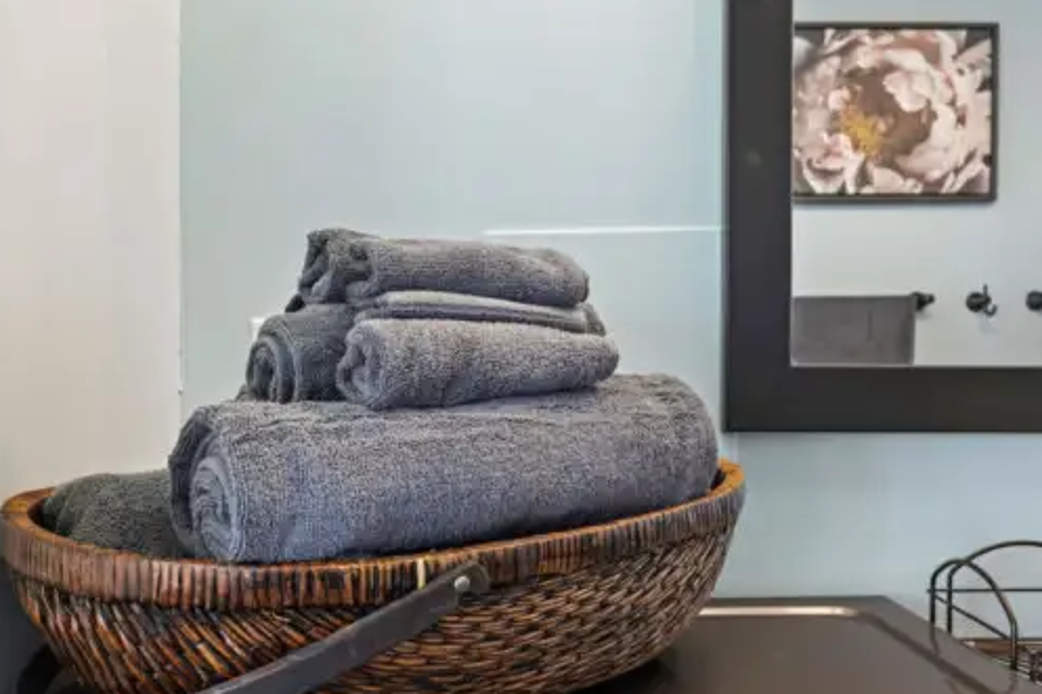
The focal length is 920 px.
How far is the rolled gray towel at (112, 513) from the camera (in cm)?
55.9
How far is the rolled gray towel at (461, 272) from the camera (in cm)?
61.5
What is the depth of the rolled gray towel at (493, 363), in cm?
55.4
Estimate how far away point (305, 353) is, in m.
0.59
